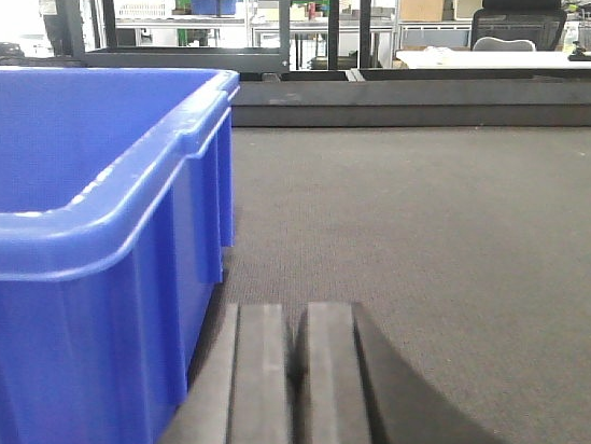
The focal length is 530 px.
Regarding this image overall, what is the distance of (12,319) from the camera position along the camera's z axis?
0.579ft

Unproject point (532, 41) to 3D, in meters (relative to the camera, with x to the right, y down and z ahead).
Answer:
(1.319, -1.008, 2.973)

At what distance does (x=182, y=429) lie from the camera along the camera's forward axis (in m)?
0.078

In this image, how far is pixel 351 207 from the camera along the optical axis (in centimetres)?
63.2

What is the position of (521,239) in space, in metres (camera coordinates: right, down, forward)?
(0.228, 0.018, 0.546)

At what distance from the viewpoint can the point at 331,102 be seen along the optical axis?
0.977 meters

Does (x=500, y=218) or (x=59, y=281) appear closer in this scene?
(x=59, y=281)

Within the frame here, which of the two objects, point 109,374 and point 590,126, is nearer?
point 109,374

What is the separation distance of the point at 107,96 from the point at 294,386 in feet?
1.433

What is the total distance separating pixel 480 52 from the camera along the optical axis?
286.9 cm

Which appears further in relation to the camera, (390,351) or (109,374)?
(109,374)

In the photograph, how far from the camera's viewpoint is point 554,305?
1.422 ft

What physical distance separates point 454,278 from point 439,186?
246 millimetres

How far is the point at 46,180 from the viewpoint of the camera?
19.67 inches

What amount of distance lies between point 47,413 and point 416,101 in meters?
0.887

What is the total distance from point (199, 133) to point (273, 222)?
1.074 ft

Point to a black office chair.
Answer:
(518,2)

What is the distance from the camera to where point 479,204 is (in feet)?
2.094
